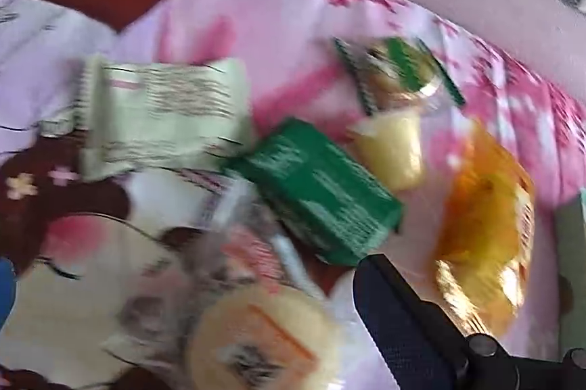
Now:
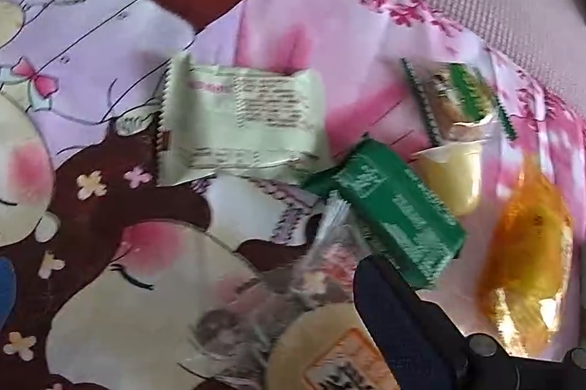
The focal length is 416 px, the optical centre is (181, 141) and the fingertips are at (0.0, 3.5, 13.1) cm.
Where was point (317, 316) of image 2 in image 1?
[231, 298]
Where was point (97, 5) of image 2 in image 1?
[27, 20]
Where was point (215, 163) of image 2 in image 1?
[128, 156]
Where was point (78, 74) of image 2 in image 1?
[8, 85]
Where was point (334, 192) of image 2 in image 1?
[238, 172]
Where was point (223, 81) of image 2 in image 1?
[138, 77]
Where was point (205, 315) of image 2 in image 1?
[128, 303]
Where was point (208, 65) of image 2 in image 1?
[124, 64]
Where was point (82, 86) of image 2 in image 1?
[12, 96]
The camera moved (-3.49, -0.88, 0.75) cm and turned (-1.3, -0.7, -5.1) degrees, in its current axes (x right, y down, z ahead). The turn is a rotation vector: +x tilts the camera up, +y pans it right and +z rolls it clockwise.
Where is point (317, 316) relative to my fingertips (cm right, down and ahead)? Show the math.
In image 1: (231, 298)
Lens distortion: too large to triangulate
Estimated depth ~ 12.3 cm
Right of the camera ~ 4.5 cm
Down from the camera ~ 5.8 cm
From the fingertips = (right, down, depth) - fingertips = (4.5, 5.8, 12.3) - (0.0, 3.5, 13.1) = (4.5, 2.3, -0.8) cm
Between the fingers? no
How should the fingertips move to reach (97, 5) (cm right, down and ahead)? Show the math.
In image 1: (27, 20)
Lens distortion: too large to triangulate
Estimated depth ~ 22.1 cm
Right of the camera ~ -4.7 cm
Down from the camera ~ -7.6 cm
From the fingertips = (right, down, depth) - fingertips = (-4.7, -7.6, 22.1) - (0.0, 3.5, 13.1) = (-4.7, -11.1, 9.0) cm
Between the fingers? no
